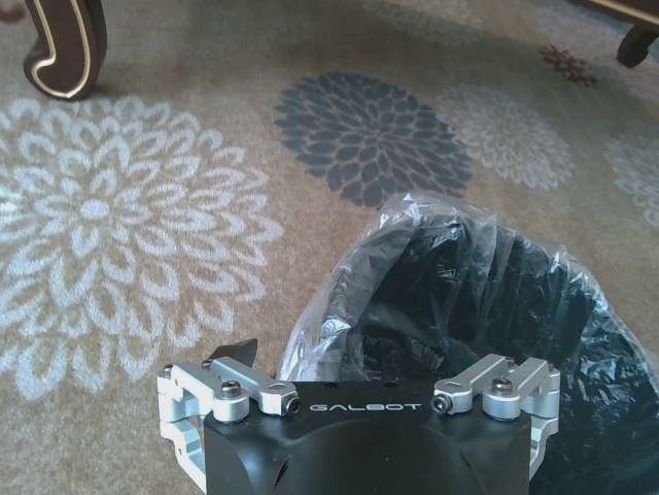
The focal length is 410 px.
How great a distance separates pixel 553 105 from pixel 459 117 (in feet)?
1.163

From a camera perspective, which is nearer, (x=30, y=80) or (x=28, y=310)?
(x=28, y=310)

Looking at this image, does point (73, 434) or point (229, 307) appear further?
point (229, 307)

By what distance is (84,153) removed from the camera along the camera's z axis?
53.1 cm

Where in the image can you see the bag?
[484,299]

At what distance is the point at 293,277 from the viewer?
0.521 m

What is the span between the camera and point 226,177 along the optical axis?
58.0 cm

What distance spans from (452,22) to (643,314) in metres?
0.917

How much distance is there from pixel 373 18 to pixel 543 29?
28.12 inches

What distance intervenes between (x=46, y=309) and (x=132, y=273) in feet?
0.287

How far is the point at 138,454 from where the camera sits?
36.7 cm

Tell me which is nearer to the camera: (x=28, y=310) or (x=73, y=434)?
(x=73, y=434)

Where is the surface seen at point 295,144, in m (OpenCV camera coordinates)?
(-0.059, -0.177, 0.662)

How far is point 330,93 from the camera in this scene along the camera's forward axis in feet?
2.537

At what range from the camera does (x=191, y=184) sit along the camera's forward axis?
55.6cm

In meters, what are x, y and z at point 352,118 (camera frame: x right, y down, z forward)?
(0.039, -0.250, 0.750)

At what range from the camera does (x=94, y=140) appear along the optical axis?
54.7 centimetres

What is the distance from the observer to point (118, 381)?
39.5 centimetres
